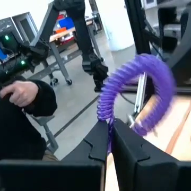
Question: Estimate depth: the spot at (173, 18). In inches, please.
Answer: 7.4 inches.

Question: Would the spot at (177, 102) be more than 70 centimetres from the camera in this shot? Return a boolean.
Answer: False

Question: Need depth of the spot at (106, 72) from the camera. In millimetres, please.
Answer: 756 millimetres.

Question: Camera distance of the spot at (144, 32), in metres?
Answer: 0.526 metres.

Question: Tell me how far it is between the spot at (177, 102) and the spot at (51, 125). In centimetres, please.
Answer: 208.3 centimetres.

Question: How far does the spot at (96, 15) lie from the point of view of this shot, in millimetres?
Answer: 5105 millimetres.

